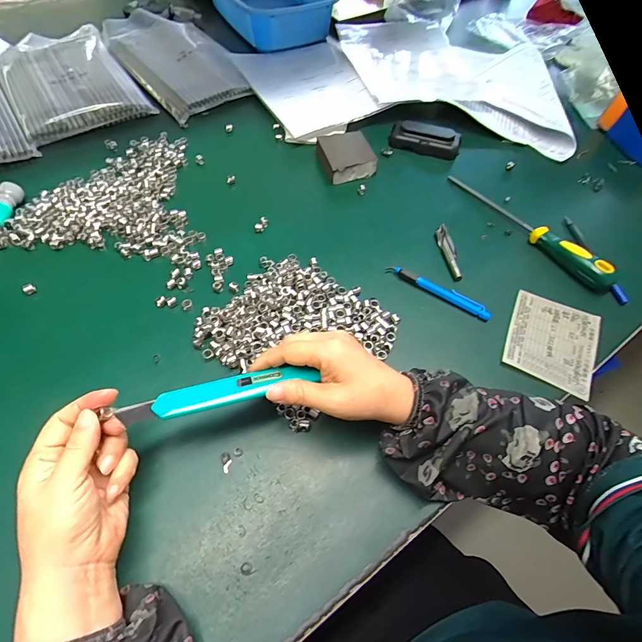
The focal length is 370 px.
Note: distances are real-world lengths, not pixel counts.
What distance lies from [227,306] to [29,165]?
38.9 cm

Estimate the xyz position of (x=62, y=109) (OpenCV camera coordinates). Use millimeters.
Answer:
(-398, -326, 569)

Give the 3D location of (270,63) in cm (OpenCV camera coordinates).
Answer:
(-9.7, -49.5, 71.1)

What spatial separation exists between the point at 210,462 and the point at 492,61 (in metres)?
0.892

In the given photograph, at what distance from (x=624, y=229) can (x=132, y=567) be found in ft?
1.859

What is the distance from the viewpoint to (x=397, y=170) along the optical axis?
55.5cm

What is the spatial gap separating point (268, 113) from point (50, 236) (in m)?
0.377

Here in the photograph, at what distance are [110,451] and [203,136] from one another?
498 mm

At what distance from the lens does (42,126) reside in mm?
545

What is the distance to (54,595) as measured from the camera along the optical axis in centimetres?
21.7

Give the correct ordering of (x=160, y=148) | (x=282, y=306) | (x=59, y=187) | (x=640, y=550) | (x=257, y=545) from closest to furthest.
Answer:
(x=640, y=550)
(x=257, y=545)
(x=282, y=306)
(x=59, y=187)
(x=160, y=148)

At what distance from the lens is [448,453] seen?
28.5 centimetres

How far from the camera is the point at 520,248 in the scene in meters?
0.491

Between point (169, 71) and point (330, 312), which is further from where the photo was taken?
point (169, 71)

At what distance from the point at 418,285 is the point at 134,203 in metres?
0.370

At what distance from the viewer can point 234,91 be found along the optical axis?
24.58 inches

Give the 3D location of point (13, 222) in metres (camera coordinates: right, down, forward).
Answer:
(-0.375, -0.120, 0.451)

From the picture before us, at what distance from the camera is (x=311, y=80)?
2.211 feet

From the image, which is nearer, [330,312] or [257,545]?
[257,545]

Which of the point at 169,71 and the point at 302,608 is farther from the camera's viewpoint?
the point at 169,71

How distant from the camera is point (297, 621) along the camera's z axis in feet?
0.882

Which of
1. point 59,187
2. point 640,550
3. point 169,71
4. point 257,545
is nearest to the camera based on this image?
point 640,550

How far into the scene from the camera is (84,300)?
1.337ft
